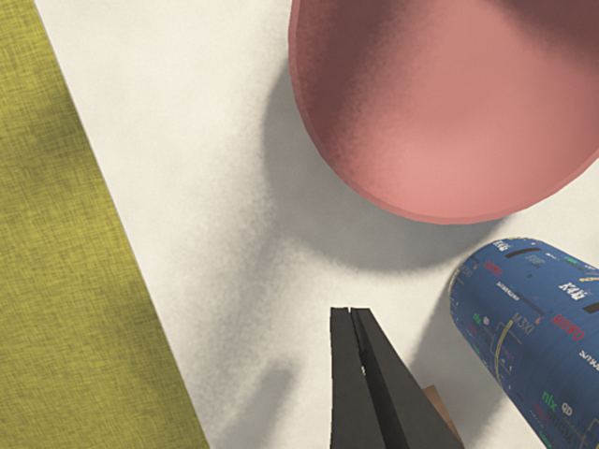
the can at [535, 333] distance from lens: 0.13 m
estimated depth of the bowl at [449, 100]: 0.17 m
distance from camera to pixel [117, 124]: 0.18 m
measured depth of pixel [313, 18]: 0.14 m
